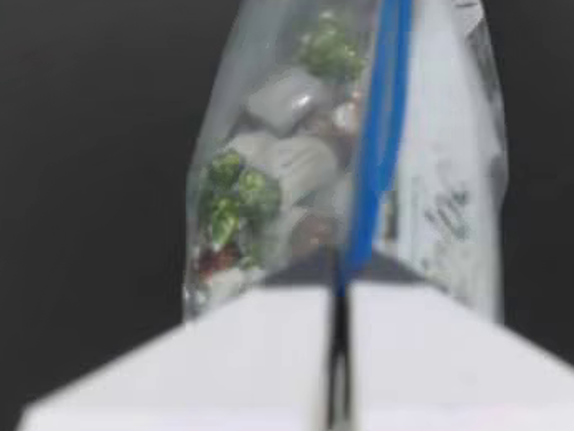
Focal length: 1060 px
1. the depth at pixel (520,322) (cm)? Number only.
32.3
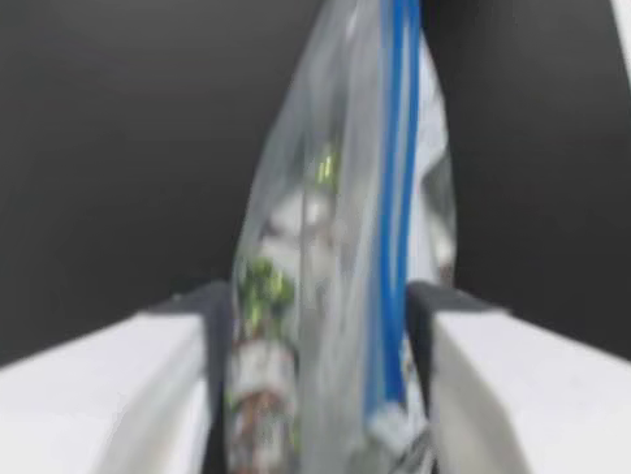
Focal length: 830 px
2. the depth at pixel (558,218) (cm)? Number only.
37.9
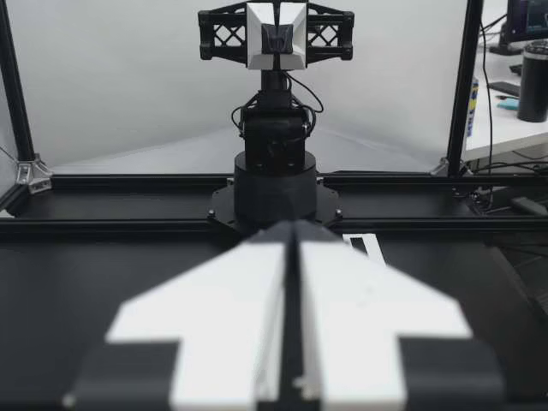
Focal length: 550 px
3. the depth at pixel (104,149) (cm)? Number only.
97.8
